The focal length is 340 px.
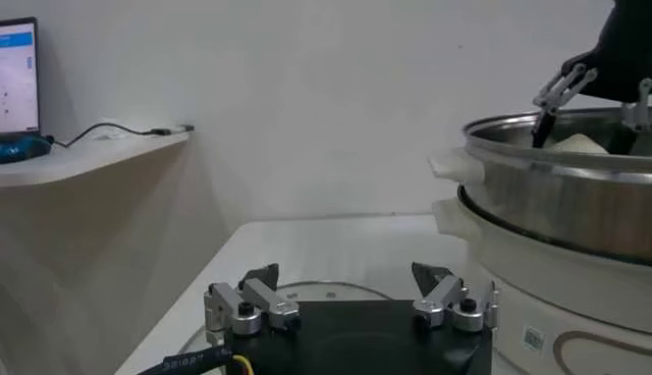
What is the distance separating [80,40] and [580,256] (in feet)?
2.98

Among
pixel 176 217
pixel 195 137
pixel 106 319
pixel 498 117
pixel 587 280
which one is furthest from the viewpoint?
pixel 106 319

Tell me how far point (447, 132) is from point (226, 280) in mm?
485

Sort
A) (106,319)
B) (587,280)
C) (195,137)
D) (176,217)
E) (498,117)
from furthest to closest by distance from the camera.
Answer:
(106,319)
(176,217)
(195,137)
(498,117)
(587,280)

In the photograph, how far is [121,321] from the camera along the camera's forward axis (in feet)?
2.91

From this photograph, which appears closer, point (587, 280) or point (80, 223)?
point (587, 280)

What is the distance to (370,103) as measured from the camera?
65.6 cm

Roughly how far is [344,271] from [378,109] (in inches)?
12.75

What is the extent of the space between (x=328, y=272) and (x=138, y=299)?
2.018ft

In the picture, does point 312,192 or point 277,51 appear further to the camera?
point 312,192

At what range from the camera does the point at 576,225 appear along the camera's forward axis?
0.791 ft

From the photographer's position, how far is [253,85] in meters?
0.67

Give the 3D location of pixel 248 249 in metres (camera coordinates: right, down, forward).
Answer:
(-0.150, 0.108, 0.619)

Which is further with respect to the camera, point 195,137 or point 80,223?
point 80,223

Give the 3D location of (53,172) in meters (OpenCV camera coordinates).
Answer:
(-0.346, -0.023, 0.415)

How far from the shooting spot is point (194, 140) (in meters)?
0.72

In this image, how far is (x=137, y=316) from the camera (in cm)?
87.5

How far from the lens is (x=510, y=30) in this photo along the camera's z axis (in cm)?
58.6

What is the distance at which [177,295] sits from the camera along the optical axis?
2.747 feet

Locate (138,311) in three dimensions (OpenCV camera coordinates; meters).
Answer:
(-0.501, 0.316, 0.870)

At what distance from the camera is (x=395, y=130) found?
2.182 feet

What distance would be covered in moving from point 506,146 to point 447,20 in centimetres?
42.5

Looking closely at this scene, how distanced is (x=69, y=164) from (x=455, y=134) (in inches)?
24.96
